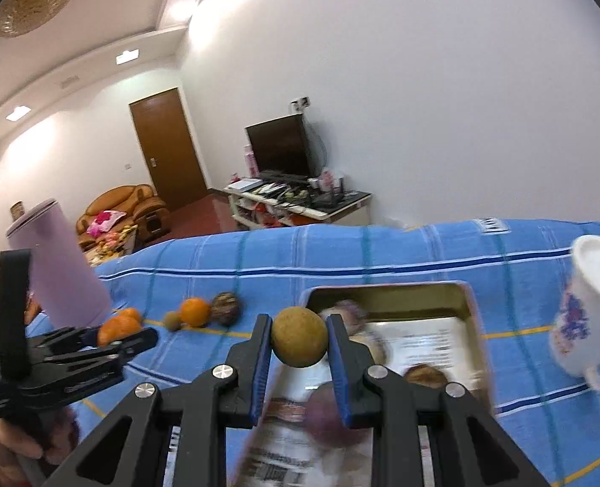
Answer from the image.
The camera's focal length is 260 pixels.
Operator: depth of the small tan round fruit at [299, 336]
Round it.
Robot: Roughly 0.1 meters.
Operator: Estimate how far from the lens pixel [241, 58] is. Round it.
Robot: Roughly 1.9 meters.
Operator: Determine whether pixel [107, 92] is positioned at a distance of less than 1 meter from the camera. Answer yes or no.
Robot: No.
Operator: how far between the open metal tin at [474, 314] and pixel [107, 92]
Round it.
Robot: Roughly 4.9 meters.
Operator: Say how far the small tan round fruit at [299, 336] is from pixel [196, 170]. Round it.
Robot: Roughly 4.6 meters.
